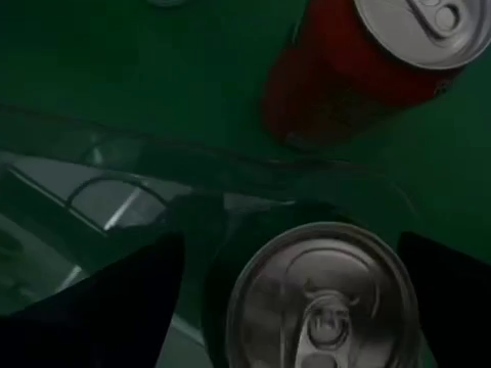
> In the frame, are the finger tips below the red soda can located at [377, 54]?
Yes.
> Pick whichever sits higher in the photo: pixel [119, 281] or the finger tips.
In the photo, the finger tips appear higher than pixel [119, 281].
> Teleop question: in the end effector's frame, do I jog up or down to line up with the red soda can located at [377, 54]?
In the tool frame, pointing straight at the red soda can located at [377, 54] requires the gripper to move up.
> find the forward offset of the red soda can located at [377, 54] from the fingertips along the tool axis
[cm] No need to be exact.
Around 2cm forward.
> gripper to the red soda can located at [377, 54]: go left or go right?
For the red soda can located at [377, 54], it's right.
